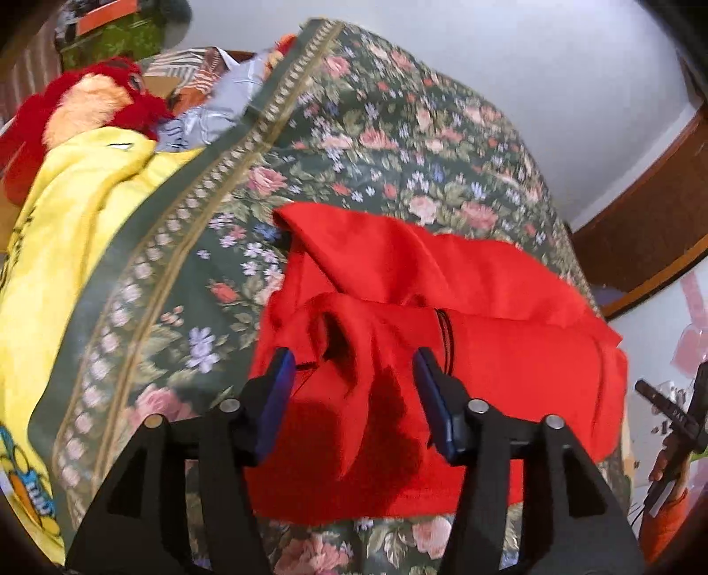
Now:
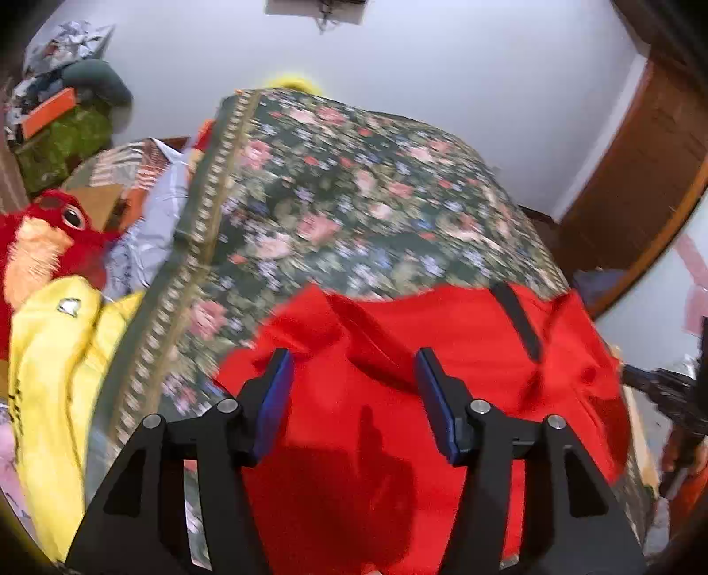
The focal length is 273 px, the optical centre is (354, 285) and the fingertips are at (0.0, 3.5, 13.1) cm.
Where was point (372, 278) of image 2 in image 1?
[426, 185]
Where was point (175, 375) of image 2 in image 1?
[226, 214]
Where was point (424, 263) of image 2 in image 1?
[472, 188]
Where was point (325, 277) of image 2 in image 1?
[385, 172]
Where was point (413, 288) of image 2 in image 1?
[461, 202]
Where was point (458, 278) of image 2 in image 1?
[501, 205]
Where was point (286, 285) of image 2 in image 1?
[349, 169]
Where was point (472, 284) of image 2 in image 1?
[512, 213]
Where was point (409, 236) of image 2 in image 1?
[461, 164]
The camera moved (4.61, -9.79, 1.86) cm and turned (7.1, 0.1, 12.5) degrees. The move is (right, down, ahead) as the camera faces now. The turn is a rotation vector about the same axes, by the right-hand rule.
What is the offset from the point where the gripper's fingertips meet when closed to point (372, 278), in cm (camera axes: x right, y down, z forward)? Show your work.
Same point in image 1: (426, 185)
Lens distortion: too large to triangulate
Depth by eye ~ 32.8 cm
Right of the camera = (x - centre x) * depth / focal length = (372 - 354) * 32.8 / 273 = 2.2 cm
Down from the camera = (y - centre y) * depth / focal length = (278 - 285) * 32.8 / 273 = -0.8 cm
Offset = (right, down, depth) - fingertips = (2.2, -0.8, 32.8) - (0.0, 3.5, 13.1) = (2.2, -4.3, 19.7) cm
Between the fingers? no
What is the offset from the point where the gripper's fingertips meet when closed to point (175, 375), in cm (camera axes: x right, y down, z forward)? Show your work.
Same point in image 1: (226, 214)
Lens distortion: too large to triangulate
Depth by eye ~ 21.2 cm
Right of the camera ~ -17.4 cm
Down from the camera ~ 8.7 cm
Offset = (right, down, depth) - fingertips = (-17.4, 8.7, 21.2) - (0.0, 3.5, 13.1) = (-17.4, 5.2, 8.1) cm
Between the fingers? no
